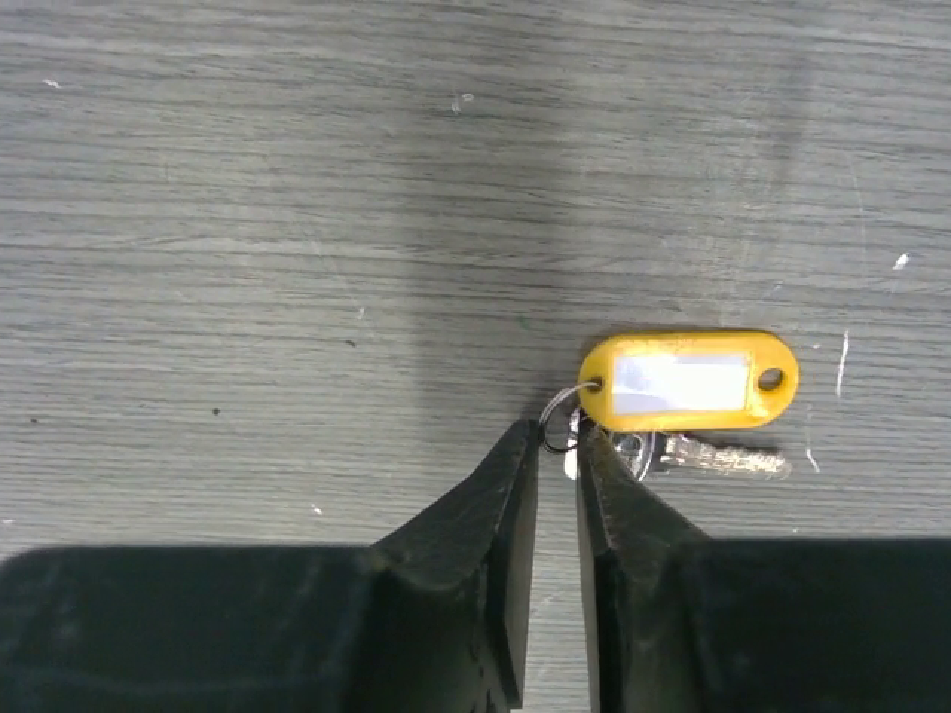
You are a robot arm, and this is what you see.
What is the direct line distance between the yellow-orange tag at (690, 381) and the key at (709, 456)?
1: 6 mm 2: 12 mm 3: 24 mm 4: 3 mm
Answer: 3
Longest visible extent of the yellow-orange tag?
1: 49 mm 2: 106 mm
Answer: 1
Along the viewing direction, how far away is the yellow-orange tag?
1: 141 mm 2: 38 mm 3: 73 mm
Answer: 1
